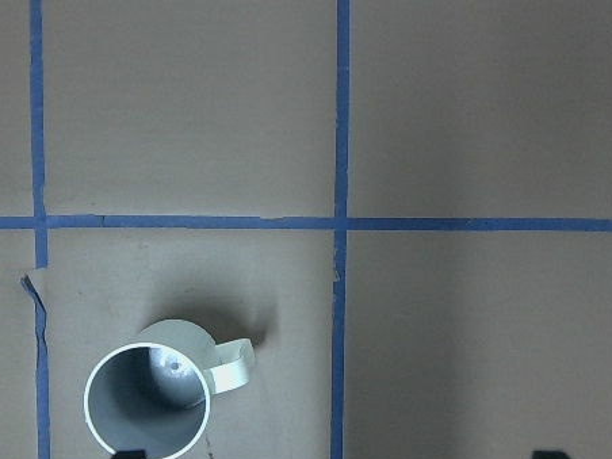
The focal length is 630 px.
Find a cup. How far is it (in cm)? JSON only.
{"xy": [148, 393], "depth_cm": 50.8}
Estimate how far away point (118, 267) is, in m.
0.507
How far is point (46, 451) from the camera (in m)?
0.520
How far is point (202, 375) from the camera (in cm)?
41.9
